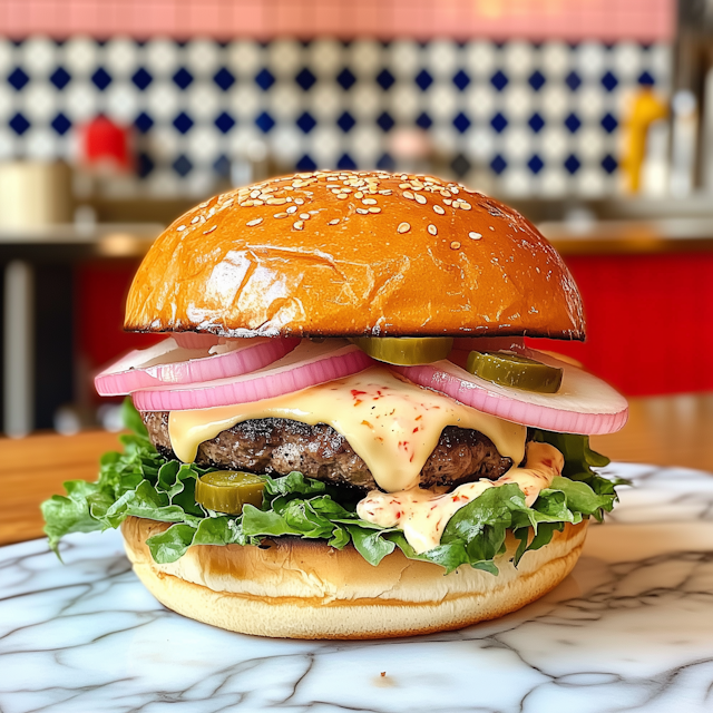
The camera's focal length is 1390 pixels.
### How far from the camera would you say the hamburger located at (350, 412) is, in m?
0.324 meters or so.

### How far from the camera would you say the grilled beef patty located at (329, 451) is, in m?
0.328 meters or so.

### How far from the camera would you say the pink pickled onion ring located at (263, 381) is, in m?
0.326 meters or so.

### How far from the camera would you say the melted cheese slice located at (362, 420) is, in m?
0.322 meters or so.

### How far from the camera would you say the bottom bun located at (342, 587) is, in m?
0.316 meters or so.

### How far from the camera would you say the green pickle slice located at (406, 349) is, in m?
0.323 meters or so.

